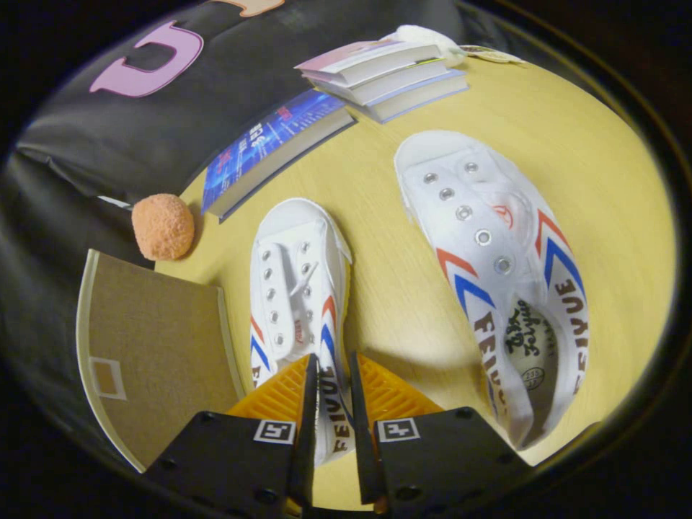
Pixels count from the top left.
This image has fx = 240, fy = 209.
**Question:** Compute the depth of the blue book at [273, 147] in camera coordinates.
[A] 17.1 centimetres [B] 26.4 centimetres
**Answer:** [B] 26.4 centimetres

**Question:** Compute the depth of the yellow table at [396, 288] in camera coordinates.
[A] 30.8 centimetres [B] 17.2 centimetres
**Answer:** [B] 17.2 centimetres

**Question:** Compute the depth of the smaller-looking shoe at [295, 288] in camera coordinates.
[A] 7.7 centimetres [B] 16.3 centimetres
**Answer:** [B] 16.3 centimetres

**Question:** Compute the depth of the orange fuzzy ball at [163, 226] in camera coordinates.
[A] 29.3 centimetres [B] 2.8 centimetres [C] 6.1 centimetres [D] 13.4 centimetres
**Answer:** [A] 29.3 centimetres

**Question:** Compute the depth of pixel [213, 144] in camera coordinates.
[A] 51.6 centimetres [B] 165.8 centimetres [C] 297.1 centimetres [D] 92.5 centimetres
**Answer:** [A] 51.6 centimetres

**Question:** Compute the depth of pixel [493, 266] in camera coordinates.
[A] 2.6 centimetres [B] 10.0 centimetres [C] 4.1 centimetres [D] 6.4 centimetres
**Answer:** [B] 10.0 centimetres

